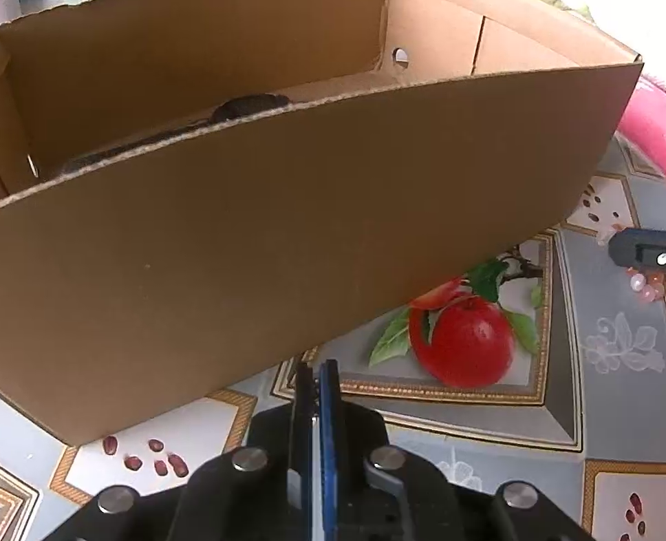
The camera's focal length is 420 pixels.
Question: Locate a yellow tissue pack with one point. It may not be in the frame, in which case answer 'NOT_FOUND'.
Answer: NOT_FOUND

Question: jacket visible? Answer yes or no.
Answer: No

Question: Where in the image can you see an open cardboard box? It may not be in the frame, in which case answer 'NOT_FOUND'.
Answer: (x=240, y=252)

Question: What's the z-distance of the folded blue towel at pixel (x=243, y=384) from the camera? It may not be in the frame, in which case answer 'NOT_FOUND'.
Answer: NOT_FOUND

Question: How far away from the viewer does the fruit-patterned worktop at pixel (x=570, y=431) sit? It may not be in the frame, in which case answer 'NOT_FOUND'.
Answer: Approximately 14.7 cm

